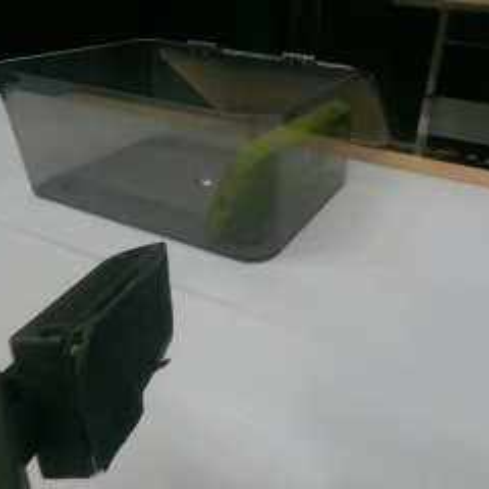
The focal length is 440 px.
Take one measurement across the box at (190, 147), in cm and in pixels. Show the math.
Real size ≈ 24.8 cm
Opposite edges: (14, 125), (343, 167)
Size in pixels = sqrt((343 - 14)^2 + (167 - 125)^2) = 332 px
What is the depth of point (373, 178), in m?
0.417
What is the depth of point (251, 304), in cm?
25.7
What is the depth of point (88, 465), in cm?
6.6
